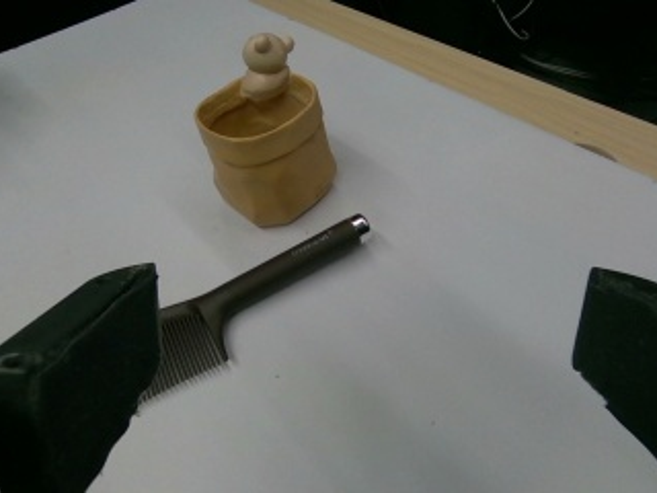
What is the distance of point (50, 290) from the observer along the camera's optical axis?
28.9cm

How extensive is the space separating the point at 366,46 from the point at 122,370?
498mm

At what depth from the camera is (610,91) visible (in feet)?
5.157

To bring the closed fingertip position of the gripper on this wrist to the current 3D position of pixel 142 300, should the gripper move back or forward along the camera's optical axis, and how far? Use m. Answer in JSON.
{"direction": "back", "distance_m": 0.033}

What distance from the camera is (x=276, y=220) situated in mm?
302

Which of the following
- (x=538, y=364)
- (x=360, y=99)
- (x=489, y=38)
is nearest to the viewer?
(x=538, y=364)

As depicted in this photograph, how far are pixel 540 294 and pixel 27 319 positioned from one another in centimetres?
31.5

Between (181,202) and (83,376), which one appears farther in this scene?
(181,202)

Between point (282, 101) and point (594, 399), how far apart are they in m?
0.253

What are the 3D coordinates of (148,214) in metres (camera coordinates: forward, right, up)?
(0.327, -0.133, 0.024)

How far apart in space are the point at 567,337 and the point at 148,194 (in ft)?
0.981

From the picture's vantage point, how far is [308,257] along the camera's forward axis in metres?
0.272

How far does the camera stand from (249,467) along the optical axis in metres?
0.213

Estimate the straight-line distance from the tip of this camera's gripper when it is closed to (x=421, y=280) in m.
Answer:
0.171

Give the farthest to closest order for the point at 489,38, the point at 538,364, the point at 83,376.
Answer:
1. the point at 489,38
2. the point at 538,364
3. the point at 83,376

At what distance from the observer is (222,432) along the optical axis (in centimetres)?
22.5

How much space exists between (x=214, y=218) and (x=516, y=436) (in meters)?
0.230

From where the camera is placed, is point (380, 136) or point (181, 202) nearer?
point (181, 202)

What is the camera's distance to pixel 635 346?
0.074 metres

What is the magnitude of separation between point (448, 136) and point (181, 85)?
0.263m

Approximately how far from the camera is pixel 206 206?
12.89 inches

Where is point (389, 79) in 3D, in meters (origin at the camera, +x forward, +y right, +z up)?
(0.419, 0.057, 0.157)

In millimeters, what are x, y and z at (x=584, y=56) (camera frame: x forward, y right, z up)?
(1653, 945, 703)

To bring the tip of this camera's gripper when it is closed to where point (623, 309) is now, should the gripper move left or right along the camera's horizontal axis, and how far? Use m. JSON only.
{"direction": "right", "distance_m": 0.043}

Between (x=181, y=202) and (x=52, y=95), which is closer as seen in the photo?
(x=181, y=202)

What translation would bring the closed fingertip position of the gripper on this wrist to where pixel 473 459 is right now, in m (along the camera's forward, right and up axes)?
(0.096, 0.061, -0.093)

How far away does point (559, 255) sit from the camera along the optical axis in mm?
279
